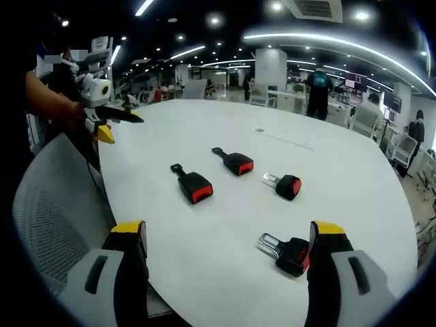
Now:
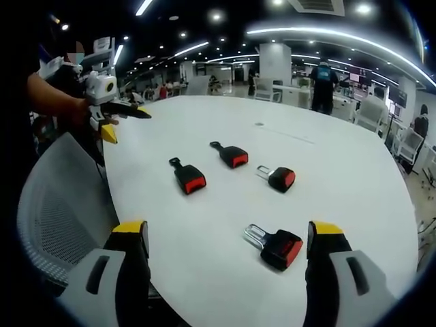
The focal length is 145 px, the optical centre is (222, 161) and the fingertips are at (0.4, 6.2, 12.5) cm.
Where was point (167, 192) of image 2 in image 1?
[170, 200]
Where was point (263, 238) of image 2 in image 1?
[278, 247]
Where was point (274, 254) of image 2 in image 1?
[290, 261]
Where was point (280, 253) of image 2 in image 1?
[296, 260]
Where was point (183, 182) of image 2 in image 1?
[189, 190]
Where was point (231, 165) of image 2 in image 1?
[236, 172]
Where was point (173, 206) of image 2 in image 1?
[178, 215]
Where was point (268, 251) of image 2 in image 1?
[284, 259]
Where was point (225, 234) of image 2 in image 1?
[237, 244]
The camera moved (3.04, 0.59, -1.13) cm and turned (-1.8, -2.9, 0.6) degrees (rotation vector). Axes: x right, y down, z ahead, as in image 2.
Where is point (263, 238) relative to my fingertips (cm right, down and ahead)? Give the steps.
Same point in image 1: (278, 247)
Lens distortion: too large to triangulate
Estimated depth: about 18.8 cm
Right of the camera: about 6.2 cm
Down from the camera: about 11.5 cm
From the fingertips = (right, down, depth) - fingertips = (6.2, 11.5, 18.8) - (0.4, 6.2, 12.5) = (5.8, 5.3, 6.3) cm
Between the fingers? no
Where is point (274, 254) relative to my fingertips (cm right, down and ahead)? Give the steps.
Same point in image 1: (290, 261)
Lens distortion: too large to triangulate
Estimated depth: about 15.1 cm
Right of the camera: about 6.7 cm
Down from the camera: about 12.0 cm
From the fingertips = (right, down, depth) - fingertips = (6.7, 12.0, 15.1) - (0.4, 6.2, 12.5) = (6.3, 5.8, 2.6) cm
Between the fingers? no
